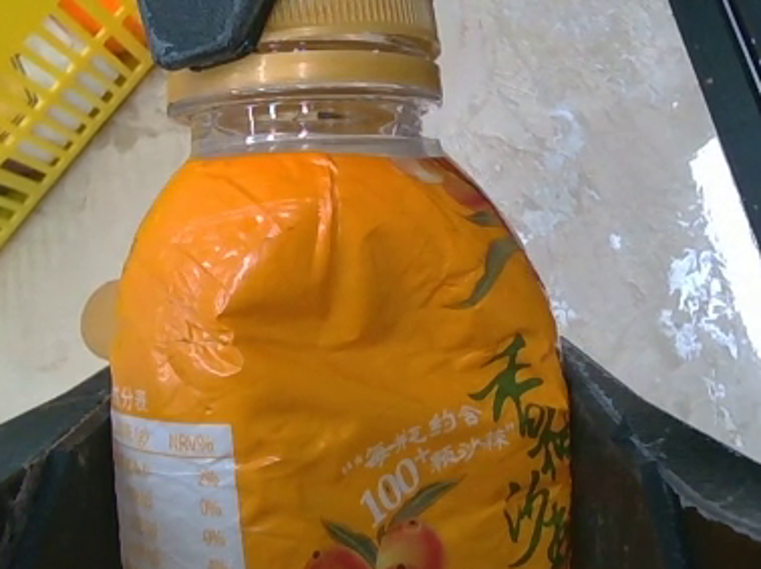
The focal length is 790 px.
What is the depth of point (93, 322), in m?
0.375
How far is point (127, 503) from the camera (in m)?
0.095
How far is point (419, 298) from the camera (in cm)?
9.8
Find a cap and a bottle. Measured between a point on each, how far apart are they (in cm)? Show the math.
Cap: at (351, 17), depth ≈ 10.1 cm
Bottle: at (343, 399), depth ≈ 9.1 cm
Gap in the image plane ≈ 4.7 cm
Depth gap = 10.1 - 9.1 = 1.0 cm
Total distance = sqrt(gap in the image plane^2 + depth gap^2) = sqrt(4.7^2 + 1.0^2) = 4.8 cm
